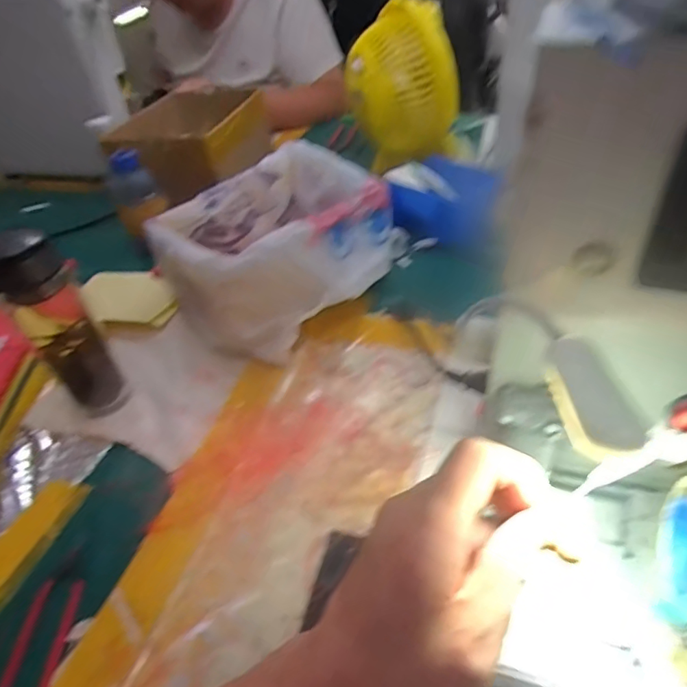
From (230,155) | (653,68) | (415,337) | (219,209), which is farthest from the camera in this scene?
(230,155)

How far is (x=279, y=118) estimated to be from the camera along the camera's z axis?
1.219 meters

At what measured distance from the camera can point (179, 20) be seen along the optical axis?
1.522m

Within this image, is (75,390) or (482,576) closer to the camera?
(482,576)

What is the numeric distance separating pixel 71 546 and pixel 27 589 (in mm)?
44

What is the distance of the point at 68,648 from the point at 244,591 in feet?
0.461

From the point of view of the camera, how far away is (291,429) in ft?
1.677

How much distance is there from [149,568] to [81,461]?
172mm

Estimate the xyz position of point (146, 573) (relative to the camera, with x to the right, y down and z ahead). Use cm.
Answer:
(-16.4, 19.1, 41.4)

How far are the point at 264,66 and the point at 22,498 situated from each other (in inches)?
51.22

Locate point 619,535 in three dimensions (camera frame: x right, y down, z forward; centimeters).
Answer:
(20.2, 14.0, 36.4)

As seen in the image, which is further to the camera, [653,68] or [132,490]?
[132,490]

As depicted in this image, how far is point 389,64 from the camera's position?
908 millimetres

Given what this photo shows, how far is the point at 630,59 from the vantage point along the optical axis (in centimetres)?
20.5

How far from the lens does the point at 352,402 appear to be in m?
0.531

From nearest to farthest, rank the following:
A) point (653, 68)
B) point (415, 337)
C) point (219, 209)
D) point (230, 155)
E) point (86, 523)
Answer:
1. point (653, 68)
2. point (86, 523)
3. point (415, 337)
4. point (219, 209)
5. point (230, 155)

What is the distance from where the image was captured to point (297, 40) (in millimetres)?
1454

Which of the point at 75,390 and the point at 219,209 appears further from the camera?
the point at 219,209

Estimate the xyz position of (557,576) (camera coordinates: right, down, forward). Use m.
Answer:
(0.149, 0.163, 0.348)

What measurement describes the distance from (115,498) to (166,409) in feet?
0.361

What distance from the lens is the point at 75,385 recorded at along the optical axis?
584mm

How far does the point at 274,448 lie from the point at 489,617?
31.5 cm

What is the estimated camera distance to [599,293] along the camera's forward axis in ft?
0.910
